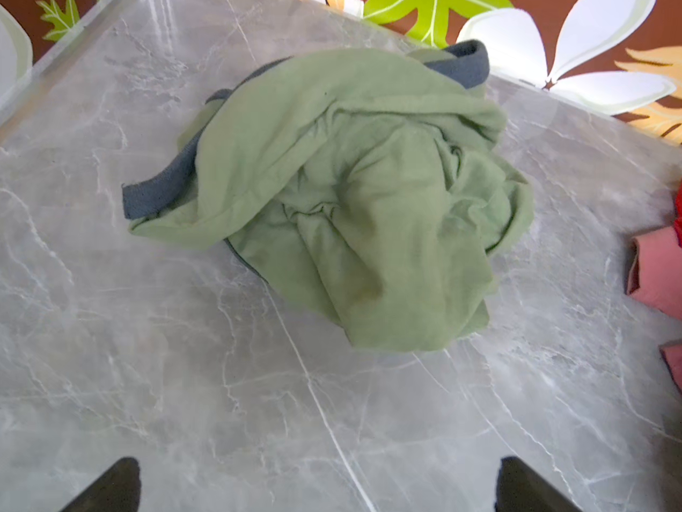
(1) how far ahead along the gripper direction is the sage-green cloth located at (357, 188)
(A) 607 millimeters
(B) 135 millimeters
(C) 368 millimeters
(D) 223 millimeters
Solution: B
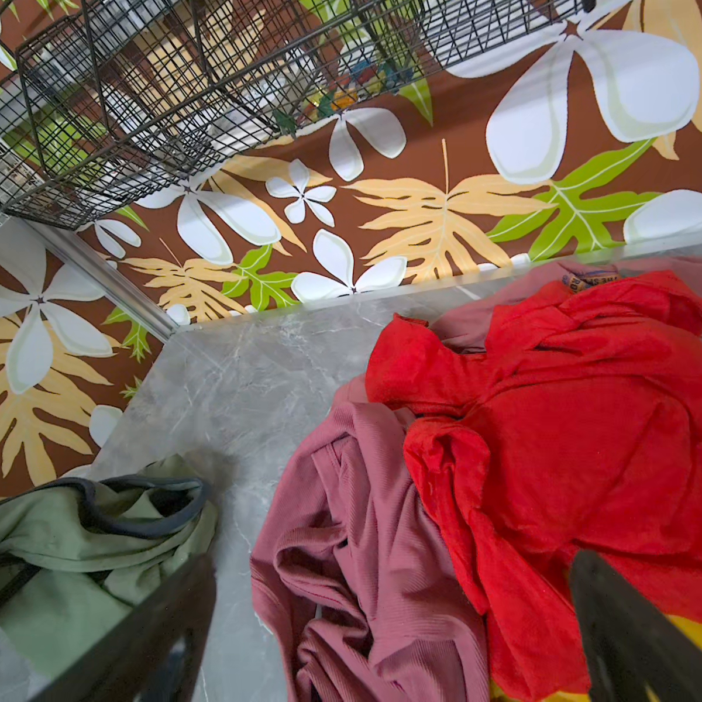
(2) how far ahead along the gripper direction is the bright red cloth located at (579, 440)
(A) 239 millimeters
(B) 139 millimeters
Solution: B
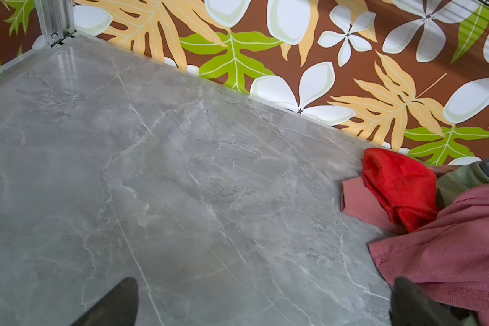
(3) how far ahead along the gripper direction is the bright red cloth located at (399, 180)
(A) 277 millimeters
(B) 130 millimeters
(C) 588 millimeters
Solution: A
